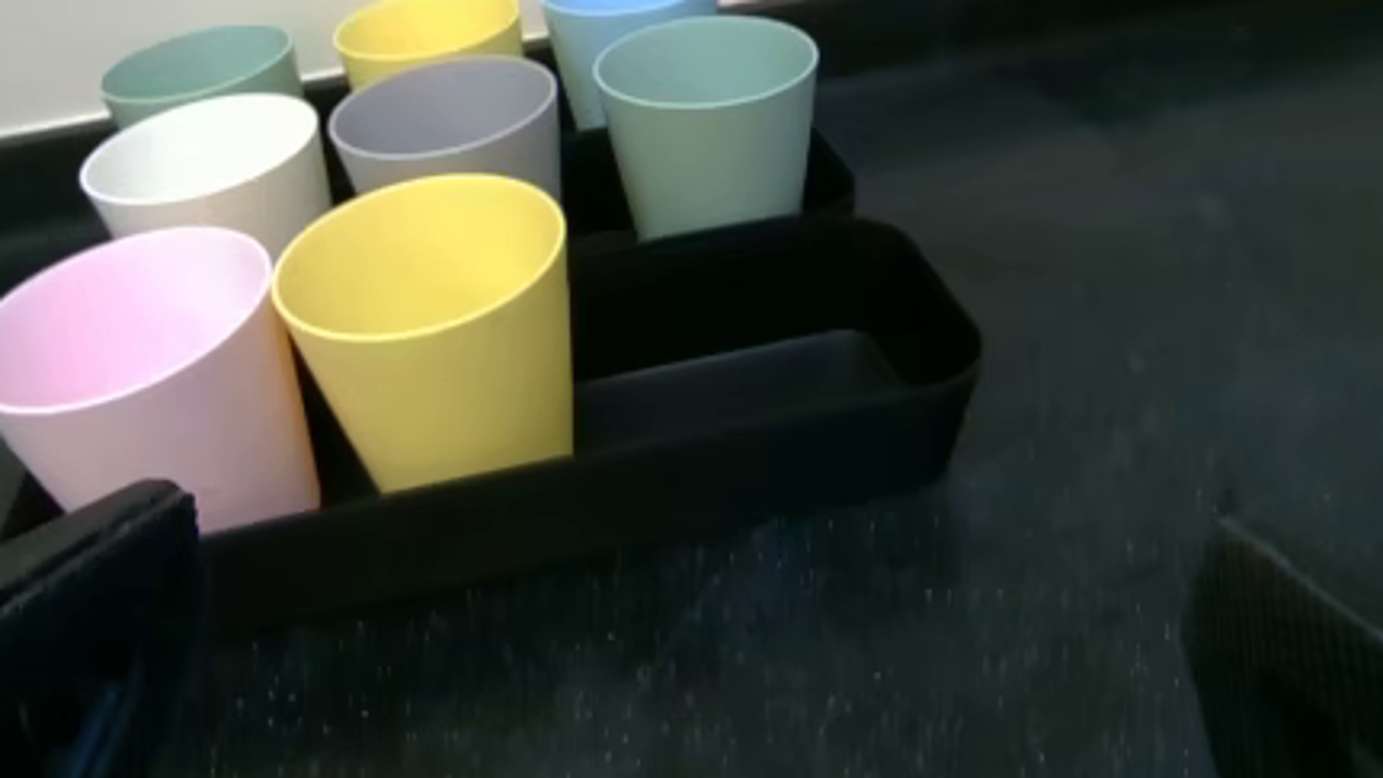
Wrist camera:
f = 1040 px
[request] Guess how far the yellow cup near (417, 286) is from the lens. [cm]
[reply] It's about 32.2 cm away.
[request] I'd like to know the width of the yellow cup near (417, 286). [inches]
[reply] Looks like 2.7 in.
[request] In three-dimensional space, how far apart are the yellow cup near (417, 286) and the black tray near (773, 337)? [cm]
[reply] Just about 12.5 cm.
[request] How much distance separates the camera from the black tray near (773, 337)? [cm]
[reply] Roughly 36.5 cm from the viewpoint.
